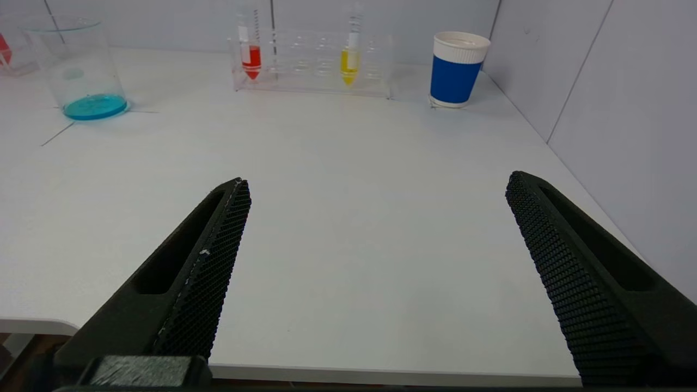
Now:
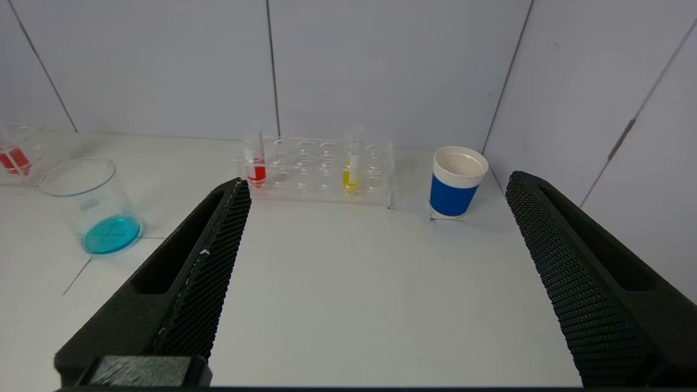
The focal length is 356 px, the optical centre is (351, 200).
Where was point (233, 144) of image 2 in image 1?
[227, 55]
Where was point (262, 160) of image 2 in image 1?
[258, 42]
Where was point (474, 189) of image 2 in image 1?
[477, 67]
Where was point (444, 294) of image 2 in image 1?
[447, 155]
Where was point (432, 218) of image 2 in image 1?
[433, 106]
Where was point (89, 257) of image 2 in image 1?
[71, 122]
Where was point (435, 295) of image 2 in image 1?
[438, 156]
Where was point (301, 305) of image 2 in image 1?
[297, 159]
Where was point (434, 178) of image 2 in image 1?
[435, 60]
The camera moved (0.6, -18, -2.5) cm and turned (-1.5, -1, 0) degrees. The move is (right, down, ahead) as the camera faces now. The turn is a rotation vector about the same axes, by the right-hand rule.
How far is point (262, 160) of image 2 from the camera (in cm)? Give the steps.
In image 1: (258, 42)
Lens distortion: small
Corrected for the turn = (258, 42) rotated by (1.5, 1, 0) degrees = (264, 31)
Shift in y = 31 - 160 = -129 px
Pixels from centre = 31 - 200 = -169 px
Depth = (focal length · move down - pixels from centre · move ahead) / shift = (356 · (-18) - (-169) · (-2.5)) / (-129) = (-6408 - 422.5) / (-129) = -6830.5 / (-129) = 52.9 cm
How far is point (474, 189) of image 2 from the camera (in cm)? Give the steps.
In image 1: (477, 67)
Lens distortion: small
Corrected for the turn = (477, 67) rotated by (1.5, 1, 0) degrees = (485, 55)
Shift in y = 55 - 189 = -134 px
Pixels from centre = 55 - 200 = -145 px
Depth = (focal length · move down - pixels from centre · move ahead) / shift = (356 · (-18) - (-145) · (-2.5)) / (-134) = (-6408 - 362.5) / (-134) = -6770.5 / (-134) = 50.5 cm
